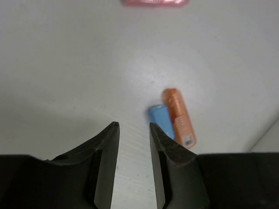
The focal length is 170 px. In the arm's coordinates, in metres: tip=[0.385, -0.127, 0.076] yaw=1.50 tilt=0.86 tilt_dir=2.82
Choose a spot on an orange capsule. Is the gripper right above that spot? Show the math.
Orange capsule: pixel (179, 118)
Spot straight below the gripper: (122, 117)
Gap right in the picture ≈ 0.072 m
Gap up in the picture ≈ -0.002 m
Picture right, in the arm's axes = (cos(yaw), sin(yaw)) = (cos(1.50), sin(1.50)) = (0.071, 0.997)
Picture up, in the arm's axes = (-sin(yaw), cos(yaw)) = (-0.997, 0.071)
Move = gap right × picture right + gap up × picture up = 0.072 × (0.071, 0.997) + (-0.002) × (-0.997, 0.071) = (0.007, 0.072) m
Goal = tip + move = (0.385, -0.127) + (0.007, 0.072) = (0.392, -0.055) m
Distance to move = √(0.007² + 0.072²) = 0.072 m
Lined up (within 0.02 m)? 0.072 ≥ 0.02, so no
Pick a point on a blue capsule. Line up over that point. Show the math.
Blue capsule: pixel (160, 119)
Spot straight below the gripper: (122, 117)
Gap right in the picture ≈ 0.045 m
Gap up in the picture ≈ -0.002 m
Picture right, in the arm's axes = (cos(yaw), sin(yaw)) = (cos(1.50), sin(1.50)) = (0.071, 0.997)
Picture up, in the arm's axes = (-sin(yaw), cos(yaw)) = (-0.997, 0.071)
Move = gap right × picture right + gap up × picture up = 0.045 × (0.071, 0.997) + (-0.002) × (-0.997, 0.071) = (0.005, 0.045) m
Goal = tip + move = (0.385, -0.127) + (0.005, 0.045) = (0.390, -0.082) m
Distance to move = √(0.005² + 0.045²) = 0.045 m
Lined up before moving (within 0.02 m)? 0.045 ≥ 0.02, so no
